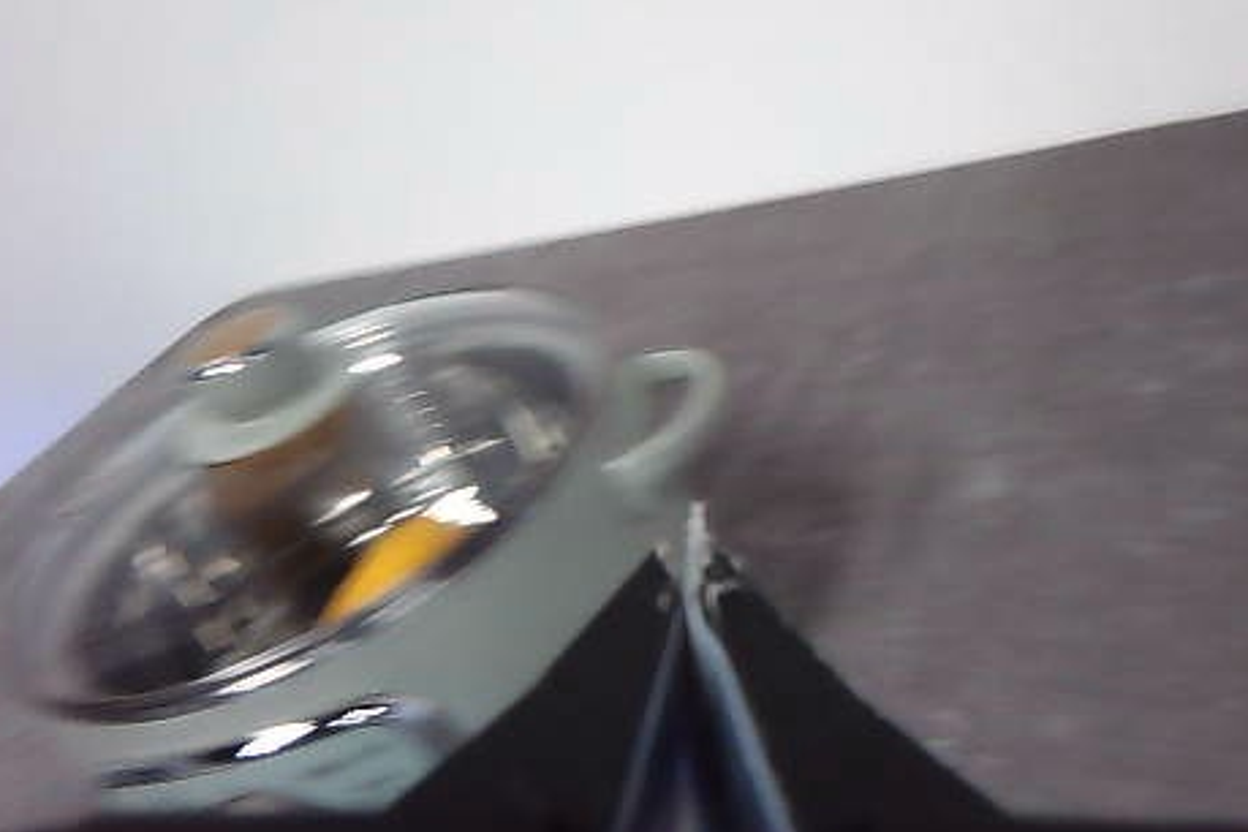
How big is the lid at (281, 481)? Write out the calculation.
Actual size ≈ 23.6 cm
Edges: (16, 625), (584, 319)
Size in pixels = √((584 - 16)² + (625 - 319)²) = 645 px
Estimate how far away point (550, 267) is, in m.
0.930
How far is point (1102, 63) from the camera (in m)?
0.759
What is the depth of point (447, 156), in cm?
97.9
